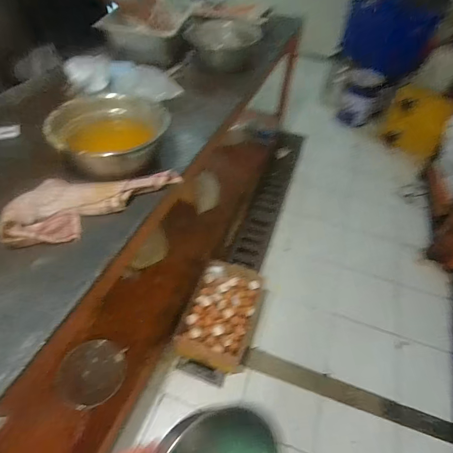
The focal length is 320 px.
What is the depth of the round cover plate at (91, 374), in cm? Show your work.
Endpoints: (57, 373), (126, 373)
Real size ≈ 25.2 cm
Size in the image = 126 − 57 = 69 px
Distance = focal length × real size ÷ size in the image = 320 × 25.2 ÷ 69 = 116.9 cm
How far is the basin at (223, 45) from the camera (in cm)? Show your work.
Endpoints: (184, 37), (262, 37)
Real size ≈ 34.5 cm
Size in the image = 262 − 184 = 78 px
Distance = focal length × real size ÷ size in the image = 320 × 34.5 ÷ 78 = 141.5 cm
